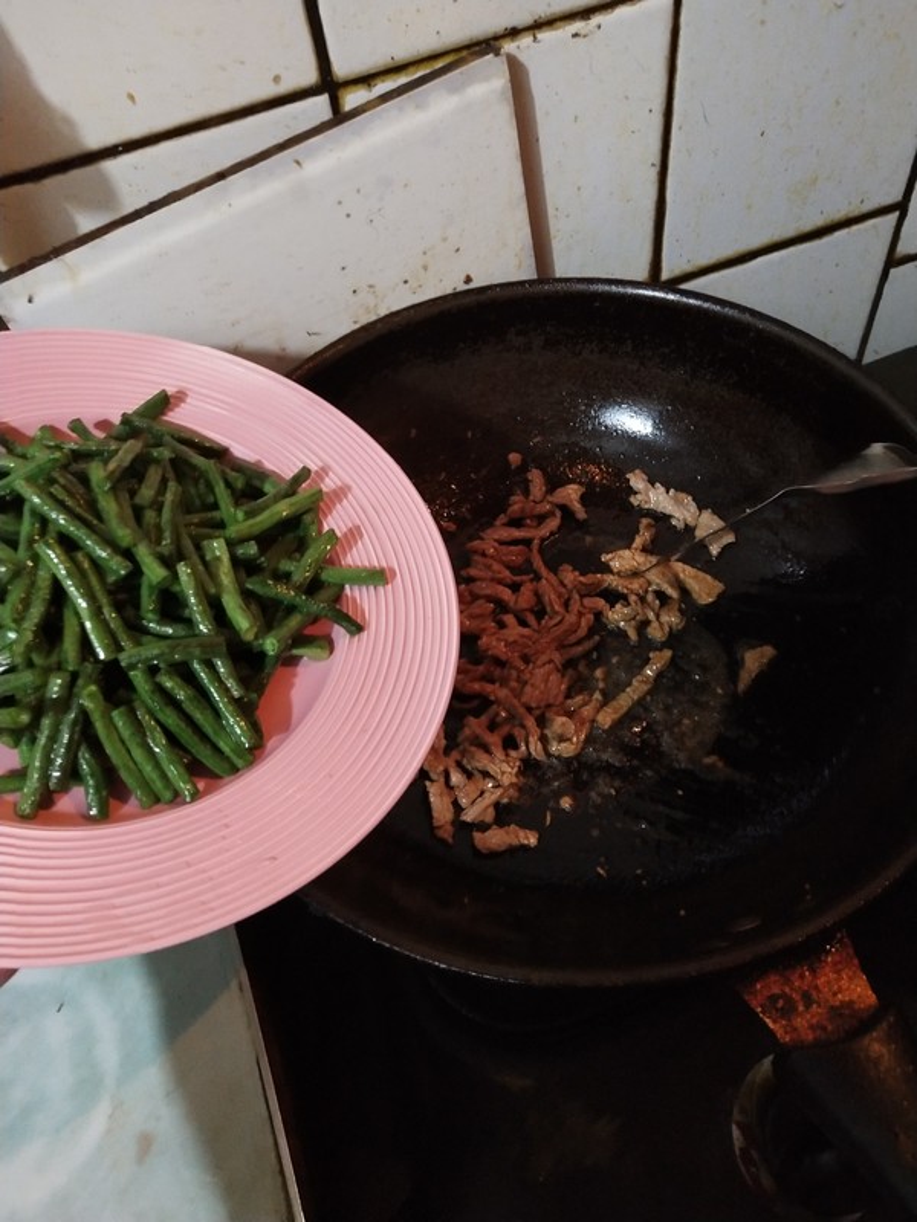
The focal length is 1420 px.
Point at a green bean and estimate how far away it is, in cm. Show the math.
Position in the image: (43, 746)
Endpoints: (26, 817), (61, 671)
Apparent size = √((61 − 26)² + (817 − 671)²) = 150 px
Physical size ≈ 5.0 cm
Depth = focal length × physical size / apparent size = 1420 × 5.0 / 150 = 47.3 cm
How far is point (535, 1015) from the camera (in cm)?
56.4
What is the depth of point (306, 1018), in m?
0.555
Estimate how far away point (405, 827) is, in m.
0.571
